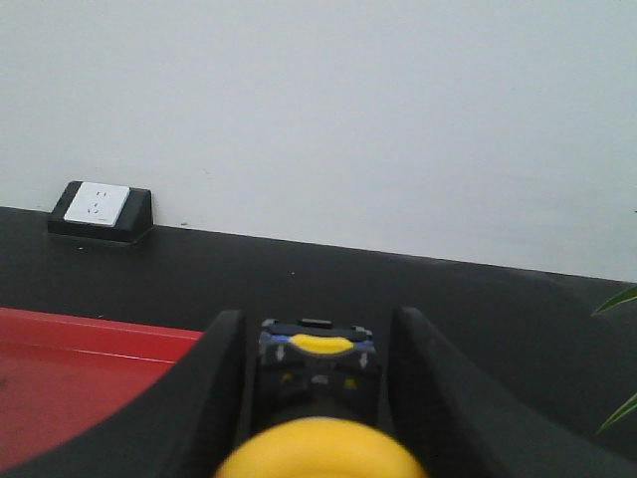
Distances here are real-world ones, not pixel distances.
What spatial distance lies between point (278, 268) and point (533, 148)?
458 millimetres

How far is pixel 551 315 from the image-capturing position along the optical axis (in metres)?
0.743

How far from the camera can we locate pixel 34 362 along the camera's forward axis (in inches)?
21.03

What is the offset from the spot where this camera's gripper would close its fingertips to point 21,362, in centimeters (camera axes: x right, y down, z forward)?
(-31.8, 11.9, 41.2)

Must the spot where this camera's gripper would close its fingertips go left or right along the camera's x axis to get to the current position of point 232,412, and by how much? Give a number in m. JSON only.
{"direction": "left", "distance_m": 0.018}

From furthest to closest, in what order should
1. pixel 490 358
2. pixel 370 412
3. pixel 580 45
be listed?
pixel 580 45
pixel 490 358
pixel 370 412

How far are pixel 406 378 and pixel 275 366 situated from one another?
1.13 inches

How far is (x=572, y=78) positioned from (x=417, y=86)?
0.762 feet

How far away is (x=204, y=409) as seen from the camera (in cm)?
7.8

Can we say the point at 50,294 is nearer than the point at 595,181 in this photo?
Yes

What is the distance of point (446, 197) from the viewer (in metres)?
0.852

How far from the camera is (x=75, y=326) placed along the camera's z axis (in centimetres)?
55.4

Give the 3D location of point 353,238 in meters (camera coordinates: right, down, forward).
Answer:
(0.064, 0.026, 0.895)

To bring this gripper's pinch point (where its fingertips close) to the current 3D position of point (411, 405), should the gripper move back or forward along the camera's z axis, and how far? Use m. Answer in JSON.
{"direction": "back", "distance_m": 0.020}

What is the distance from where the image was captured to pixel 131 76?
2.680ft

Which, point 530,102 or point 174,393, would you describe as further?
point 530,102

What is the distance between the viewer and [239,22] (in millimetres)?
765

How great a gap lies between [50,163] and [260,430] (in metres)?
0.939

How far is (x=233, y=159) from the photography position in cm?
85.9

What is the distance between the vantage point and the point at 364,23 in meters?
0.750

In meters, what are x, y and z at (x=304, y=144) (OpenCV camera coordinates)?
(-0.025, -0.135, 0.837)

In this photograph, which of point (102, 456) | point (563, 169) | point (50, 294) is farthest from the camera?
point (563, 169)

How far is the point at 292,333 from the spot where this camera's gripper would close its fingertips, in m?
0.007

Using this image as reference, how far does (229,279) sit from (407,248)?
332 mm

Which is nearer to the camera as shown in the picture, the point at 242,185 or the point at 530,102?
the point at 530,102

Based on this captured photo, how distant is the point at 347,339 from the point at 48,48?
885mm

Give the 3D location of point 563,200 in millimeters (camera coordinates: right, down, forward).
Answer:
(413, -40, 838)
